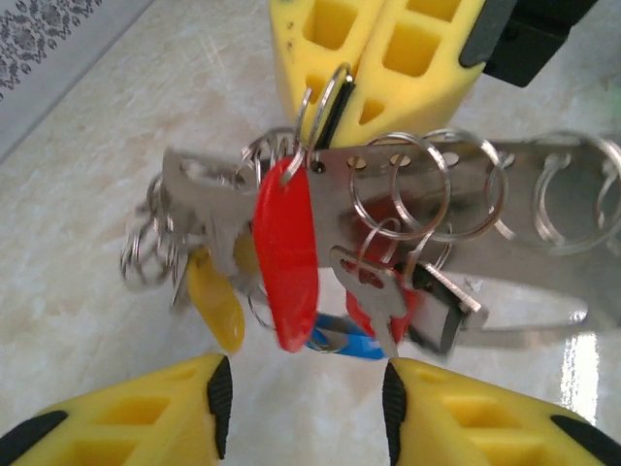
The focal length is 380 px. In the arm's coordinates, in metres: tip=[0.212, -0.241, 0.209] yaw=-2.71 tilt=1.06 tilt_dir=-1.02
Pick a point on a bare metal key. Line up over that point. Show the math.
Bare metal key: at (374, 291)
Spot straight below the gripper: (363, 449)
Error right in the image ~ 0.018 m
Error up in the image ~ 0.018 m
Image right, in the arm's axes = (cos(yaw), sin(yaw)) = (cos(-2.71), sin(-2.71)) = (-0.908, -0.418)
Image up, in the arm's axes = (-sin(yaw), cos(yaw)) = (0.418, -0.908)
Move = error right * image right + error up * image up = 0.018 * (-0.908, -0.418) + 0.018 * (0.418, -0.908) = (-0.009, -0.024) m
Goal = tip + move = (0.212, -0.241) + (-0.009, -0.024) = (0.203, -0.265) m
Distance to move = sqrt((-0.009)**2 + (-0.024)**2) = 0.026 m
Lined up before moving (within 0.02 m)? 0.026 >= 0.02, so no
